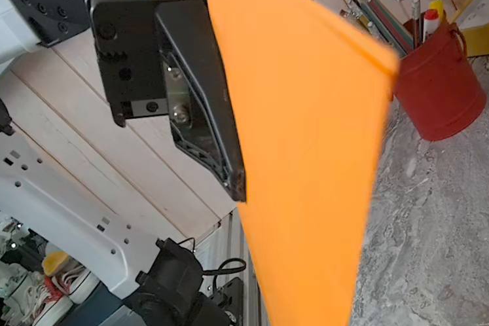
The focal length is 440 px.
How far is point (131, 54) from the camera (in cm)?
19.5
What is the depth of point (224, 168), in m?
0.160
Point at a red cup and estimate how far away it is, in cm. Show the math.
Position in the image: (439, 93)
Endpoints: (418, 48), (467, 125)
Apparent size = √((467 - 418)² + (125 - 48)²) = 91 px
True size ≈ 11.1 cm
Distance = focal length × true size / apparent size = 440 × 11.1 / 91 = 53.7 cm
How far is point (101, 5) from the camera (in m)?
0.179
